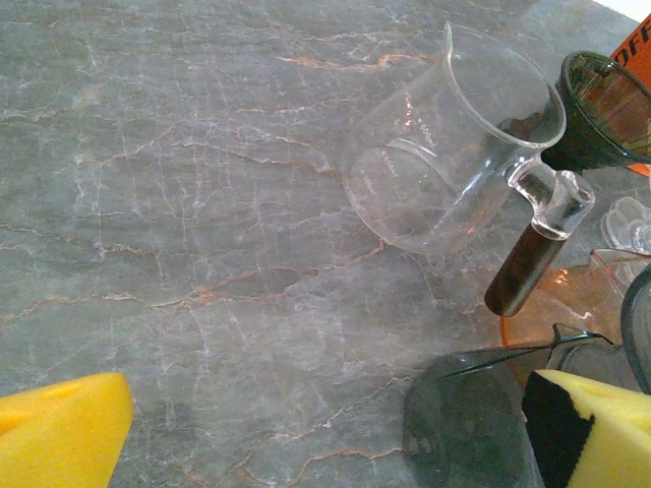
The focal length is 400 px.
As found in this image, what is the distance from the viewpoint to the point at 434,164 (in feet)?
0.762

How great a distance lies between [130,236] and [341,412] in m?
0.152

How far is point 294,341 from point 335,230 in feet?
0.261

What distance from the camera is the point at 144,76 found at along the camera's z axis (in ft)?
0.869

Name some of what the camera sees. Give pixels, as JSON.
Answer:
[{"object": "glass jug", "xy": [437, 153]}]

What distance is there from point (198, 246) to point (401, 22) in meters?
0.310

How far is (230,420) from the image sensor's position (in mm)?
200

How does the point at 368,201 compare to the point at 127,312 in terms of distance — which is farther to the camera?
the point at 368,201

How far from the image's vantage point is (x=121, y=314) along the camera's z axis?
203 millimetres

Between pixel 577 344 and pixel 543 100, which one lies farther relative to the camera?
pixel 543 100

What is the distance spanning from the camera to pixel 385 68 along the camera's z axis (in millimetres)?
353

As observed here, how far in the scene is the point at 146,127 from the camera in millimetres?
250

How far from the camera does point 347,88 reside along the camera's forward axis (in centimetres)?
32.6

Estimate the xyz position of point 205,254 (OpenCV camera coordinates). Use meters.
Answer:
(-0.066, 0.006, 0.230)

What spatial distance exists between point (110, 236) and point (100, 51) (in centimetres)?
13.5

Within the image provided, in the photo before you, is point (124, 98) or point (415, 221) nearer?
point (124, 98)

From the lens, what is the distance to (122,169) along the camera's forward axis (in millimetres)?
234

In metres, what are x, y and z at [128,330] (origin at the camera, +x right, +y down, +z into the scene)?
(-0.097, 0.043, 0.201)
